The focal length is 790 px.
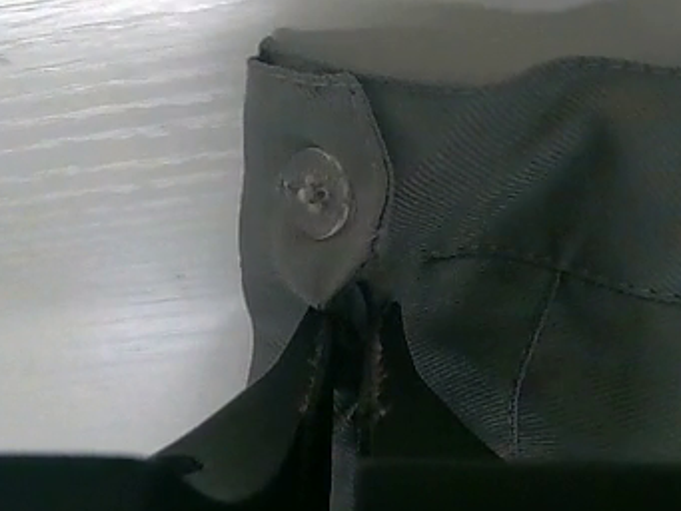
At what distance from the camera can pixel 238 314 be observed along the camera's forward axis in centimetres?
16.2

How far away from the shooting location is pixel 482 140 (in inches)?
5.37

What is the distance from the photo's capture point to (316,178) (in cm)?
13.7

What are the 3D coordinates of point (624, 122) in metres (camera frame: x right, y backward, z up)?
(0.050, -0.136, 0.024)

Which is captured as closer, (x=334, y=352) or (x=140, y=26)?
(x=334, y=352)

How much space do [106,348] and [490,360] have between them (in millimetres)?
79

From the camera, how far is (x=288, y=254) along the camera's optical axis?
140 mm

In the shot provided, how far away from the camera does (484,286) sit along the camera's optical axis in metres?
0.149

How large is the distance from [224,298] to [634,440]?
8.8cm

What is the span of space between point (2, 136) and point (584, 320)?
0.115 meters

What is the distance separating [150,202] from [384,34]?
0.180 feet

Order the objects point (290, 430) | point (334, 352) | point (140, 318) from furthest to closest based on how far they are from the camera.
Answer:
point (140, 318), point (334, 352), point (290, 430)

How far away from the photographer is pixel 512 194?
0.140m

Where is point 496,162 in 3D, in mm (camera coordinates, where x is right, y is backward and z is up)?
(28, -138, 17)

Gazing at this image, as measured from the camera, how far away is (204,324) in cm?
16.4

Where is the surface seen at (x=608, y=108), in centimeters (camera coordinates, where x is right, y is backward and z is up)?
(4.7, -13.5, 2.6)

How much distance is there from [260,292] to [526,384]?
0.055 m

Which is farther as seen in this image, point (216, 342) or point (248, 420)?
point (216, 342)

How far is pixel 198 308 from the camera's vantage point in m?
0.162

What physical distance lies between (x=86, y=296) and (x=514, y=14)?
100mm

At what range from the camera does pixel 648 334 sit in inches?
5.88

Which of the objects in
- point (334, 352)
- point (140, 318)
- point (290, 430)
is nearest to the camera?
point (290, 430)

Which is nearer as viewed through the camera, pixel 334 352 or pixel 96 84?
pixel 334 352
